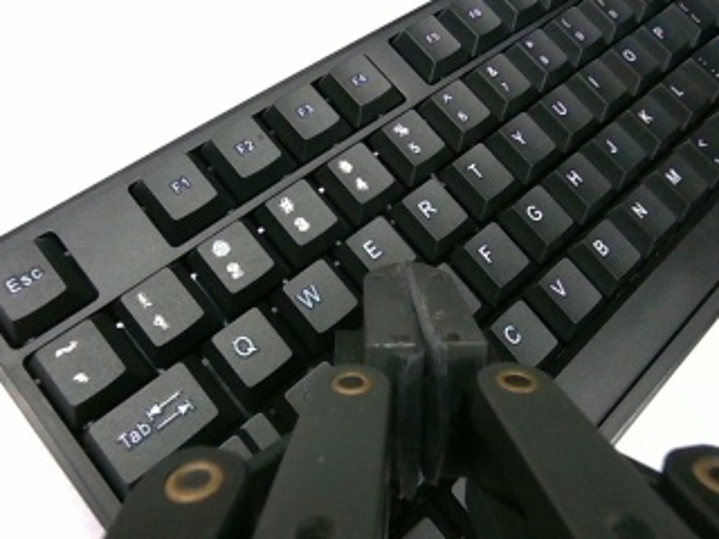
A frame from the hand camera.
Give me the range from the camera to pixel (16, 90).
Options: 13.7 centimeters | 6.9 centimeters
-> 13.7 centimeters
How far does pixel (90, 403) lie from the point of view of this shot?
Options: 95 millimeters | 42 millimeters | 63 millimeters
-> 95 millimeters
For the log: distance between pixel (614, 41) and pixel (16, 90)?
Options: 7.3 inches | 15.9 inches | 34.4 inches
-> 7.3 inches
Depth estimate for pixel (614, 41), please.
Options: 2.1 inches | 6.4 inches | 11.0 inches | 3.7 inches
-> 6.4 inches
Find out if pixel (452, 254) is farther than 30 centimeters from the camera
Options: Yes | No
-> No
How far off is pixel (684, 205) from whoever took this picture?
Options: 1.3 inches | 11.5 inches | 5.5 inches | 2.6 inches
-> 5.5 inches
